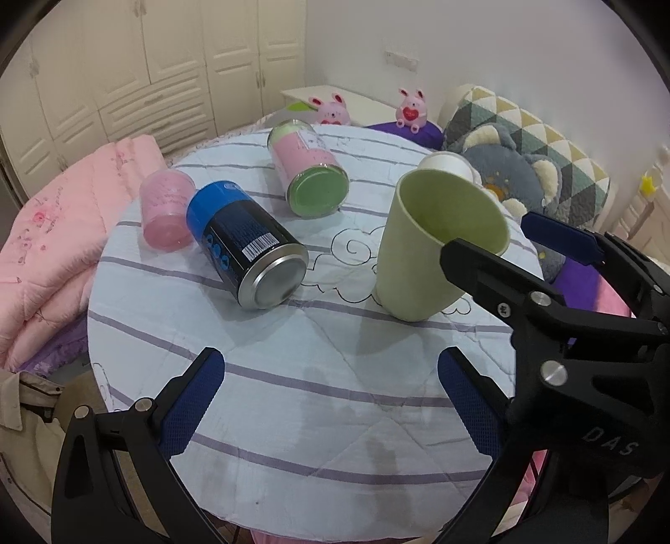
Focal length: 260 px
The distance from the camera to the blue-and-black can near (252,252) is 16.3 cm.
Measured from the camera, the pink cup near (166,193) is 20.8 cm away.
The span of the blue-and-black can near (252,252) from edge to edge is 5.7 cm.
